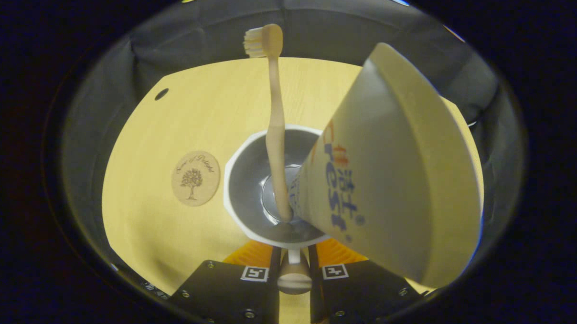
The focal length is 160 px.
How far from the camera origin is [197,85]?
285 millimetres

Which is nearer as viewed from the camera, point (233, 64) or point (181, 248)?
point (181, 248)

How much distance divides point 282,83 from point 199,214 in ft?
0.982

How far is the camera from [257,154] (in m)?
0.122

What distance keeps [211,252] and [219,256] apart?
13 mm

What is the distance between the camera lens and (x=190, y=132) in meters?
0.228

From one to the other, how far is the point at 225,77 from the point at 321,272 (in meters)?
0.417

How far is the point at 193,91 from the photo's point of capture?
10.84 inches

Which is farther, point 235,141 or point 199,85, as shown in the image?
point 199,85

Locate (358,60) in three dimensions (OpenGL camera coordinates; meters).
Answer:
(0.205, 0.343, -0.319)

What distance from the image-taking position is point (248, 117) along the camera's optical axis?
9.28 inches

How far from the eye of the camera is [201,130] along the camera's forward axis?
0.750 feet

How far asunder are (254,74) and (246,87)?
58mm

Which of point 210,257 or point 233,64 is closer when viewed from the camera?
point 210,257

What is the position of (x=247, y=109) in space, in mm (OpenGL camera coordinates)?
(-72, 102, -243)

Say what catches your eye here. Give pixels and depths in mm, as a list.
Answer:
- cup (240,187): 111 mm

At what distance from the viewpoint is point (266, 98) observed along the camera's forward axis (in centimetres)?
25.4

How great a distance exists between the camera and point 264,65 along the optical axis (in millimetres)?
306
